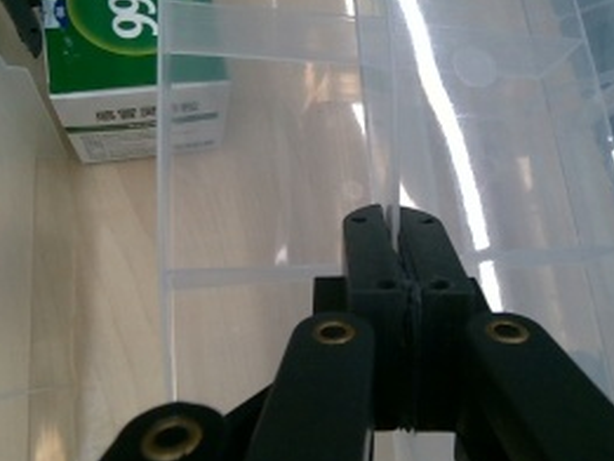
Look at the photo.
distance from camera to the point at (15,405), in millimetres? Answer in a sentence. From the lens, the point at (15,405) is about 259 mm away.
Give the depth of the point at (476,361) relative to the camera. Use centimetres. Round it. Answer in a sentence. The depth of the point at (476,361) is 7 cm.
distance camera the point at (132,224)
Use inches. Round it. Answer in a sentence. The distance between the lens and the point at (132,224) is 11 in.
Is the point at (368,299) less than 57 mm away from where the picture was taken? no
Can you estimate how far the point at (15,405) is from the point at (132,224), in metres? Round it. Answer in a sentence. Between the point at (132,224) and the point at (15,405), the distance is 0.10 m.
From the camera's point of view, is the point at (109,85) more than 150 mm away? yes
